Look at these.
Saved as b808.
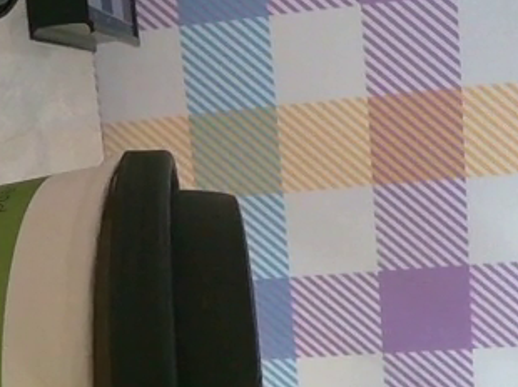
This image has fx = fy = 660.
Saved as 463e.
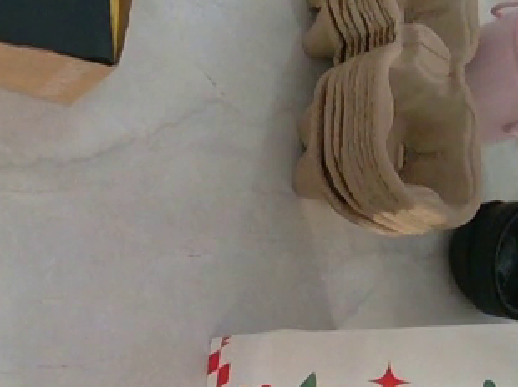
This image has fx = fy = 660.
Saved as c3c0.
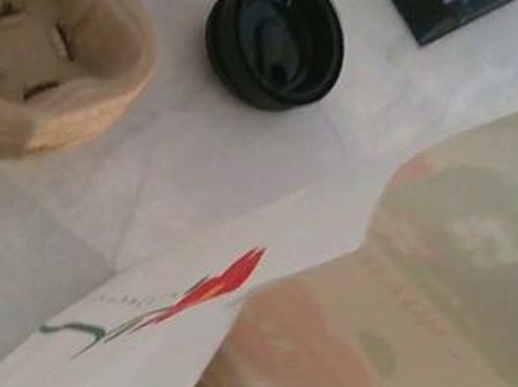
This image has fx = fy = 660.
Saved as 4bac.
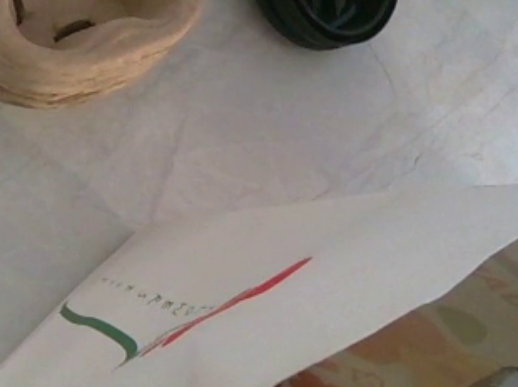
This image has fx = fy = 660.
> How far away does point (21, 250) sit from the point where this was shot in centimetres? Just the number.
30.8
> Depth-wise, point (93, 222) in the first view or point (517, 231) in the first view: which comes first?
point (93, 222) in the first view
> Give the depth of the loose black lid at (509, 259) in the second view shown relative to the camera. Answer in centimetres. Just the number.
54.6
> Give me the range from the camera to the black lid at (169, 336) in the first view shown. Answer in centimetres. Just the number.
9.0
